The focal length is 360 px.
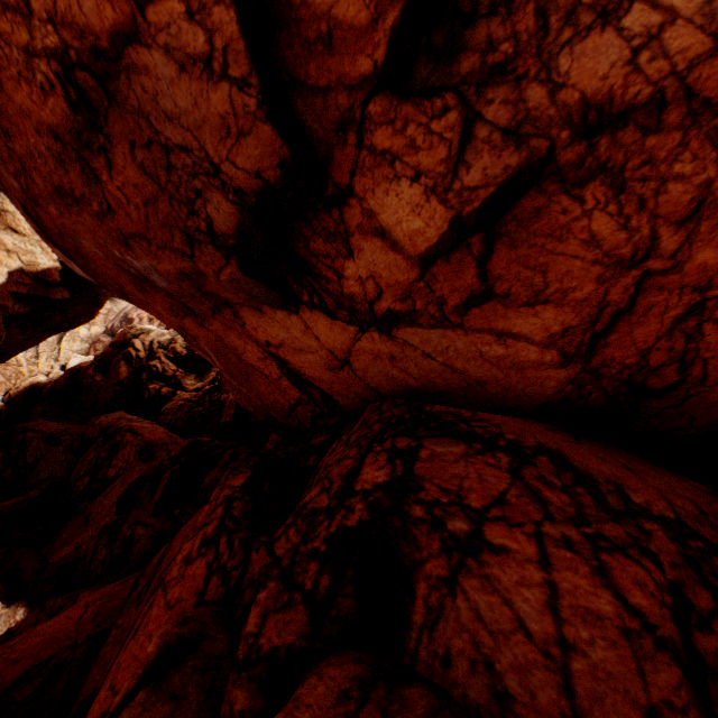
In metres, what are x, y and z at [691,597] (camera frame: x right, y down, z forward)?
(2.96, 2.12, 3.19)

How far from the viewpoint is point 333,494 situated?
485 cm

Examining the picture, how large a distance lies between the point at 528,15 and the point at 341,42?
205 cm

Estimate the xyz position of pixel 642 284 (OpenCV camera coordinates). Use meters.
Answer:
(3.68, -0.97, 4.66)

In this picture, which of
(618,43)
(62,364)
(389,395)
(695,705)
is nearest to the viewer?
(695,705)

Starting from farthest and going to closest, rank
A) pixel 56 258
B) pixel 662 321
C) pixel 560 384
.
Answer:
pixel 56 258, pixel 560 384, pixel 662 321

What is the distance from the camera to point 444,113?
14.4 ft

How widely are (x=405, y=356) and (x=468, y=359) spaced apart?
4.00 feet

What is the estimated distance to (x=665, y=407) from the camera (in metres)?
5.79

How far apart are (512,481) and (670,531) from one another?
1.49 metres

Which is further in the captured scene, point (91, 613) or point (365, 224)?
point (91, 613)

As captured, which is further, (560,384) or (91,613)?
(91,613)

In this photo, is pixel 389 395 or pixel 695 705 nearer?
pixel 695 705

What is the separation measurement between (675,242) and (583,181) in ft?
4.32

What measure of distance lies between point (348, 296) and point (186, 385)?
36.2 metres

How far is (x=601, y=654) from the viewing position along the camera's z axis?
118 inches

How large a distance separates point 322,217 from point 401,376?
134 inches

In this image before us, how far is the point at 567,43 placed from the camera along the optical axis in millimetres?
3709

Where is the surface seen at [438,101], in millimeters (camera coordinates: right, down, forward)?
(964, -3138, 4375)

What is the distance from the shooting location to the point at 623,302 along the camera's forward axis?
4.89 meters

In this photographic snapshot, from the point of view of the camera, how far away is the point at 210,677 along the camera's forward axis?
368 centimetres

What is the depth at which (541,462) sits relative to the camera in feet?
14.8

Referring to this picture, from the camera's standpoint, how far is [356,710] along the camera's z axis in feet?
8.57
